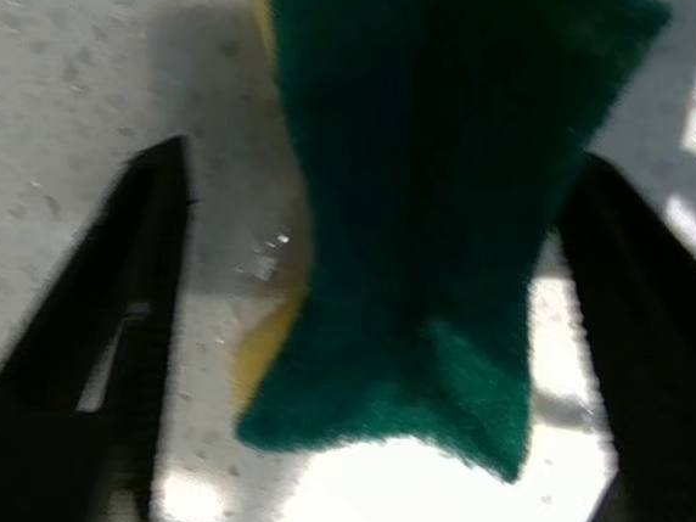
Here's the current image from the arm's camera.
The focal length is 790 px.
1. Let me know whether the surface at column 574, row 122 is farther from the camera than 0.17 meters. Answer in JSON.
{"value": false}
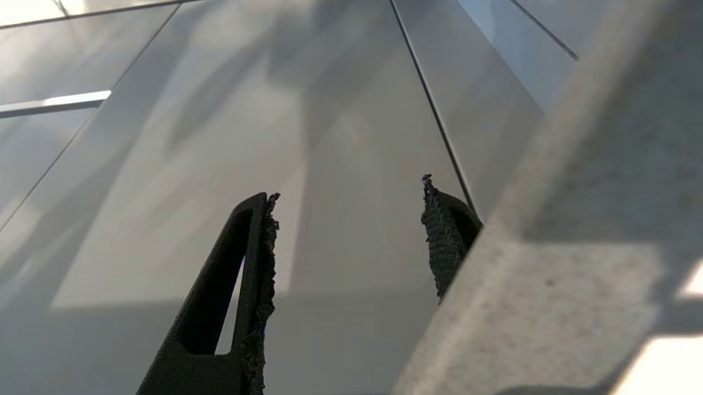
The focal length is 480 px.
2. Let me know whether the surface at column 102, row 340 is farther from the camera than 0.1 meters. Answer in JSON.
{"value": true}
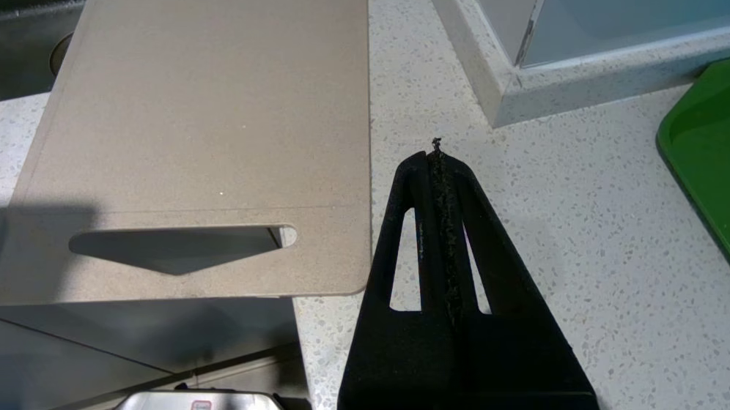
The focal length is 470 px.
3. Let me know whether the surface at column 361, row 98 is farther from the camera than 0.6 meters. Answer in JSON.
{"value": false}
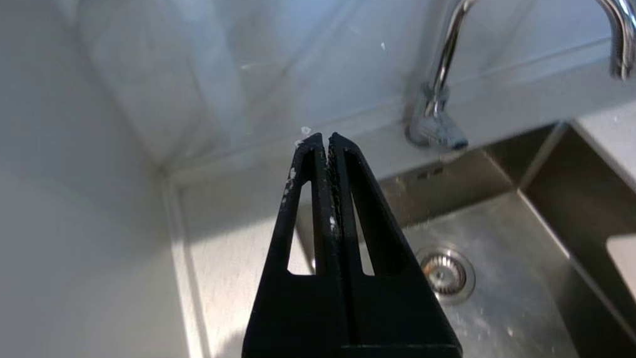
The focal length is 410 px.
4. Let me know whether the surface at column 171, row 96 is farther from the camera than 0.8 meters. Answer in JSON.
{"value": false}
